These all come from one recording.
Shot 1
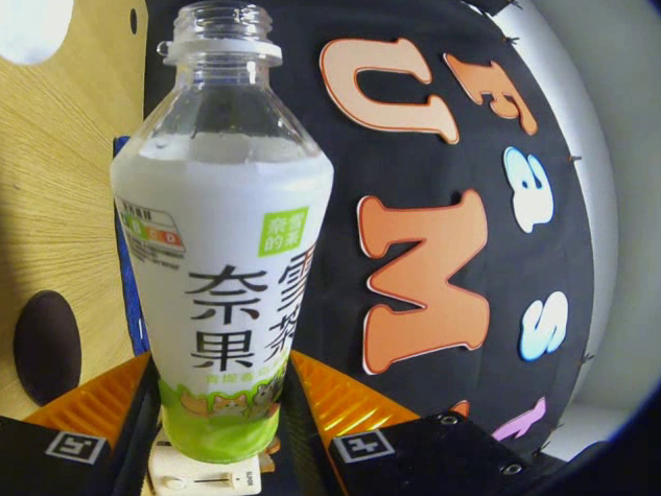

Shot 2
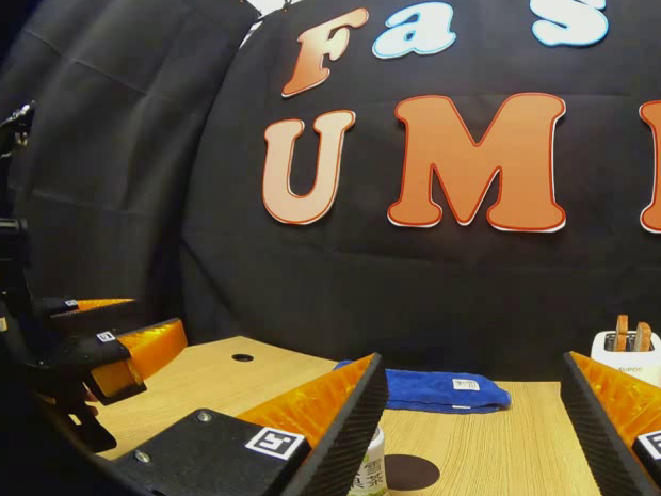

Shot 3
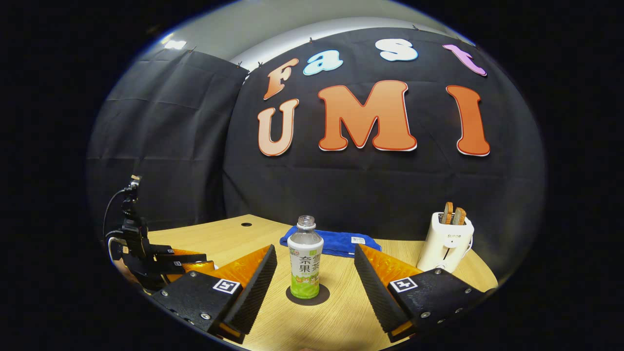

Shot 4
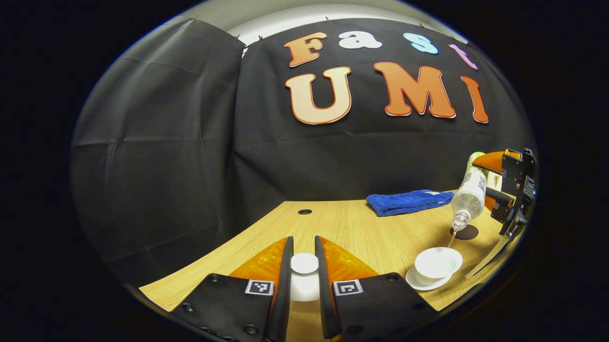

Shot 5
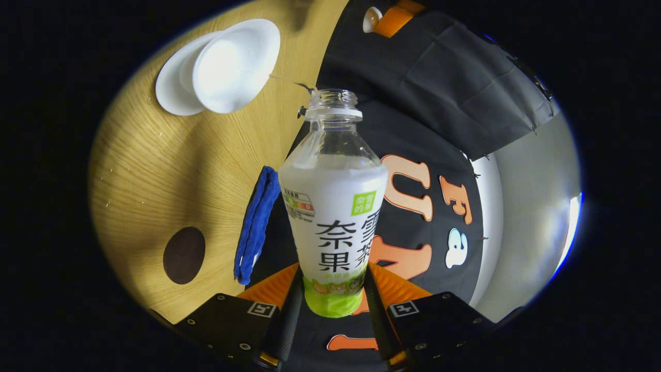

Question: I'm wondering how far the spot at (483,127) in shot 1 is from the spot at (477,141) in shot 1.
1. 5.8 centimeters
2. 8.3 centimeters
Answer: 1.

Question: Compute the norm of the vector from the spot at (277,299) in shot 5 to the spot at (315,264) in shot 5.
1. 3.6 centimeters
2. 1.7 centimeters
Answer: 1.

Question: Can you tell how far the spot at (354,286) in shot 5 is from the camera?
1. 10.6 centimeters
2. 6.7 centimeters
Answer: 1.

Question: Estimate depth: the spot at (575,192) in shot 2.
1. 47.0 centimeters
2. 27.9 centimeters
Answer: 1.

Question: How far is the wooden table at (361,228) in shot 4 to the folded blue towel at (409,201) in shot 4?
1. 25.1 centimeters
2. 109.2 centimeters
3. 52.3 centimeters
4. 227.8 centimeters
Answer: 1.

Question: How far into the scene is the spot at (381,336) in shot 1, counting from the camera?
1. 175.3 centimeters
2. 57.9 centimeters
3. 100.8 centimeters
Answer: 2.

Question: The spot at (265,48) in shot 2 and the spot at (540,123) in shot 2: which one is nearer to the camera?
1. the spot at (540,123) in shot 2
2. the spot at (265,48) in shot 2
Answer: 1.

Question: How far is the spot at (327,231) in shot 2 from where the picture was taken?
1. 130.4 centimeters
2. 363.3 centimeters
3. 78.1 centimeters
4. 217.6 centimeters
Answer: 3.

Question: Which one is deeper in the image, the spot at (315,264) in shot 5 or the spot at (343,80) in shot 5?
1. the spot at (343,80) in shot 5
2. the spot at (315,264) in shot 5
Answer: 1.

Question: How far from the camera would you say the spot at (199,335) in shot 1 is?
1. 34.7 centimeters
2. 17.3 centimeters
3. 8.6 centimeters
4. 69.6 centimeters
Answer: 3.

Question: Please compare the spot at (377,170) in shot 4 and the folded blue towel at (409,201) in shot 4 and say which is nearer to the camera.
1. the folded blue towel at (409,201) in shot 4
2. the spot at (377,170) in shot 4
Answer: 1.

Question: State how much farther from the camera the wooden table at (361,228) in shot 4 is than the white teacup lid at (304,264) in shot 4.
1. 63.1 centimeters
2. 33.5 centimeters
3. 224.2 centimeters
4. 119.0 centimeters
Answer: 2.

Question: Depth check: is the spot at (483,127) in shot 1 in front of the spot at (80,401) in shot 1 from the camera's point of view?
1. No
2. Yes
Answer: 1.

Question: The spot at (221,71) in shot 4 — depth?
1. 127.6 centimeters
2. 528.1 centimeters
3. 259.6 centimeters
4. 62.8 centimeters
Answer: 4.

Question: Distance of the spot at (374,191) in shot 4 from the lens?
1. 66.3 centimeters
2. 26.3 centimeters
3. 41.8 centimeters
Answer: 1.

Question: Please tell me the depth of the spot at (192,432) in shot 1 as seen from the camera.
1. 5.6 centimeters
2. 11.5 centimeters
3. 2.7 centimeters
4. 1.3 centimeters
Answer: 2.

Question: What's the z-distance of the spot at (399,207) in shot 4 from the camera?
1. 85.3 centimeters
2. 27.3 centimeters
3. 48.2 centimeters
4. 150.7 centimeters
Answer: 3.

